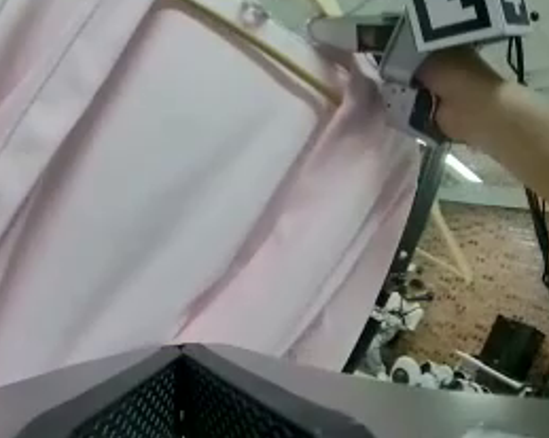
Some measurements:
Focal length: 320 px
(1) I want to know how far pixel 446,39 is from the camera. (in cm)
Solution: 21.1 cm
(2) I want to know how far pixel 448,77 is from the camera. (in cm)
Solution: 23.9 cm
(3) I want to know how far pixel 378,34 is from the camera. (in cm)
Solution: 26.5 cm
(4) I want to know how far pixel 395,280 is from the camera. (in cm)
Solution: 59.4 cm
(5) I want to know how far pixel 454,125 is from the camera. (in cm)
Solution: 26.3 cm
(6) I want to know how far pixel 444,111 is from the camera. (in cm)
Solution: 26.3 cm
